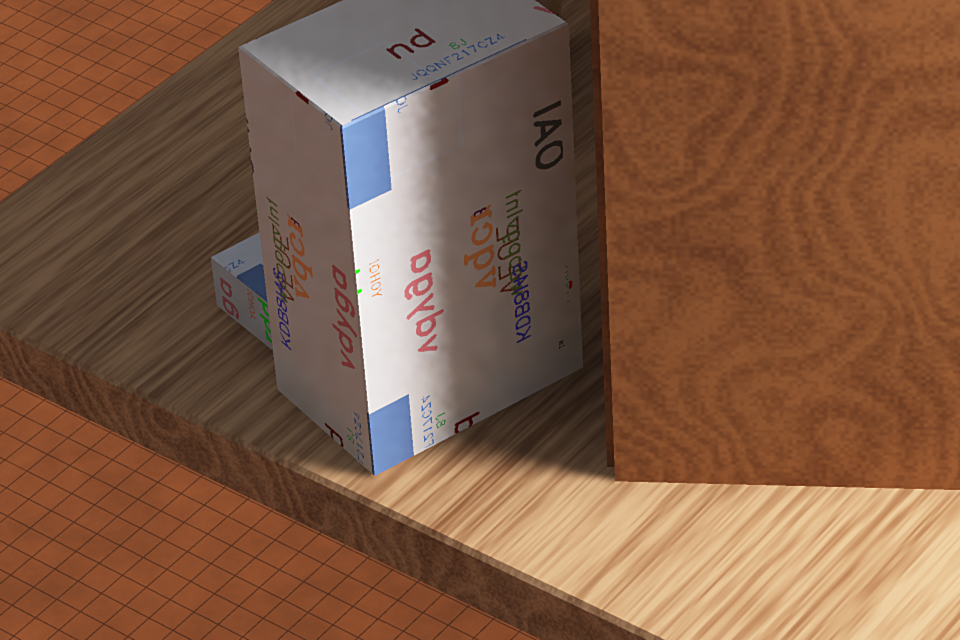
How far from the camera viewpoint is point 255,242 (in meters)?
1.354

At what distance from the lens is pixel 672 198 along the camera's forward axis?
1.187 m

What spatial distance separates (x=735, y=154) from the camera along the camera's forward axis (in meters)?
1.173

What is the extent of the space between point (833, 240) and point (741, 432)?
95 millimetres

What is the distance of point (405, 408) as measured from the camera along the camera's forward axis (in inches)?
50.09

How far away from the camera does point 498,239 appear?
125.7 cm

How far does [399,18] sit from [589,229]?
0.192 m

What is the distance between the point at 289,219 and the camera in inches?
49.12

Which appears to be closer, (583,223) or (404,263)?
(404,263)

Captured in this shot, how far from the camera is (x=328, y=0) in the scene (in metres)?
1.532

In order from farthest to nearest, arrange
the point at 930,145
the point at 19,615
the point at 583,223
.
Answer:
the point at 19,615 → the point at 583,223 → the point at 930,145

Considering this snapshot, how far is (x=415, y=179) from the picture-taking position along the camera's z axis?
1.215 m

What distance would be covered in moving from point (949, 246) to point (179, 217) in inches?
14.30

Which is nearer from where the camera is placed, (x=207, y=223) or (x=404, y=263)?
(x=404, y=263)

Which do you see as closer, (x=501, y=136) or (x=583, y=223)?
(x=501, y=136)

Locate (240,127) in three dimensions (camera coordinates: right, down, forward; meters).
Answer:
(-0.102, -0.082, 1.460)

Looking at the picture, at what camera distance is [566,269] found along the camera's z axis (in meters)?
1.289

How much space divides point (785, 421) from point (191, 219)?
29.3cm

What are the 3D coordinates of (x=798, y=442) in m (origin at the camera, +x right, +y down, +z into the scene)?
(0.116, 0.045, 1.252)

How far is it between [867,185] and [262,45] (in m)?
0.221

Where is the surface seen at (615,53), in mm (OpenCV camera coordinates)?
(45, -89, 1151)

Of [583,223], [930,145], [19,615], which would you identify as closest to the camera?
[930,145]

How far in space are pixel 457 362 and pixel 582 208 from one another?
0.489 feet
